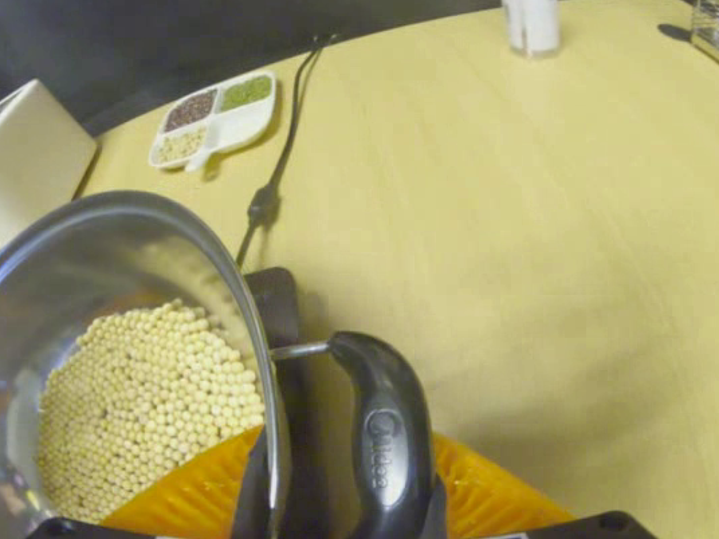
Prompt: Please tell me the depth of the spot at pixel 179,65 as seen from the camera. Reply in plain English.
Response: Approximately 0.522 m.

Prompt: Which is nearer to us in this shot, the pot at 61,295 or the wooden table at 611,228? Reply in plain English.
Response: The pot is nearer the lens.

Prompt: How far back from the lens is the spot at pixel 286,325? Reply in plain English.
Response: Roughly 0.225 m from the viewpoint.

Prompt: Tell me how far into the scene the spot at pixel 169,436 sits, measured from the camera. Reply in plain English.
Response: The depth is 0.176 m.

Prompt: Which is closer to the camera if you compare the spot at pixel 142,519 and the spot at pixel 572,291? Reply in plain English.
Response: Closer: the spot at pixel 142,519

